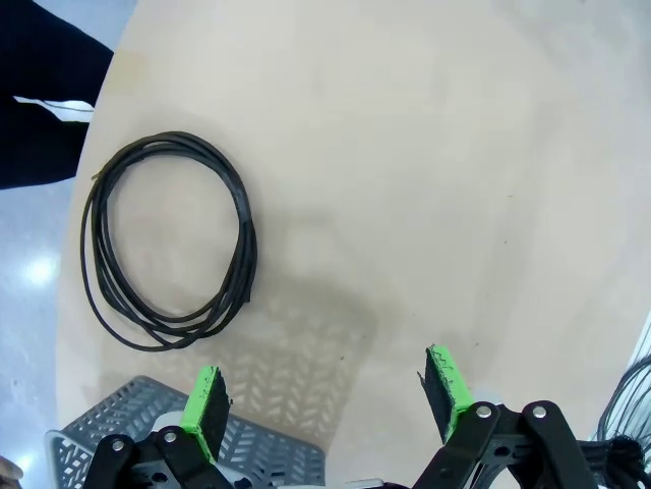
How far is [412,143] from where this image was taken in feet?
0.886

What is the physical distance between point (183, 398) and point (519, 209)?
13.21 inches

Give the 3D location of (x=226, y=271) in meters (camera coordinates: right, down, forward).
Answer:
(-0.079, 0.018, 0.290)

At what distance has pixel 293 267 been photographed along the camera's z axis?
0.287m

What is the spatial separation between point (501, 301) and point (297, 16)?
0.290 m

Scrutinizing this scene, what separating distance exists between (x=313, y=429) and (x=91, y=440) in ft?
0.632

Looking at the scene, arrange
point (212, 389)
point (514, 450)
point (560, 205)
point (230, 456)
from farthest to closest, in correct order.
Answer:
1. point (560, 205)
2. point (230, 456)
3. point (212, 389)
4. point (514, 450)

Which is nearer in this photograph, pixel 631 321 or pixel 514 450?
pixel 514 450

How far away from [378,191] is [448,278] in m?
0.089

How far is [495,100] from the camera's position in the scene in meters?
0.262

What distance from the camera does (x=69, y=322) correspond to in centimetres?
30.5

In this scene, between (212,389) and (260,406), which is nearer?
(212,389)

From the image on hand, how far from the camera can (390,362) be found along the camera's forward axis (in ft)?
0.971

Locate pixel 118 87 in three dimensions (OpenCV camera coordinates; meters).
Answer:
(-0.184, -0.145, 0.270)

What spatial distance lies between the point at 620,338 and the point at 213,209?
0.418 metres

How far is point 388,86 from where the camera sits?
0.867 ft

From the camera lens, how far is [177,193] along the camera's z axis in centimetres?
28.2

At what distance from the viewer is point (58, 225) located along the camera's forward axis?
43.16 inches

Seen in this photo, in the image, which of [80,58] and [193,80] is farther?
[80,58]

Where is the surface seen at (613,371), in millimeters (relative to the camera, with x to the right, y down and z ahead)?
(312, 131, 293)

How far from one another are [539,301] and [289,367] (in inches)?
8.91

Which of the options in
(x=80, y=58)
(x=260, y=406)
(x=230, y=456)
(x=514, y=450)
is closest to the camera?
(x=514, y=450)

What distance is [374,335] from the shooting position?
0.293 m
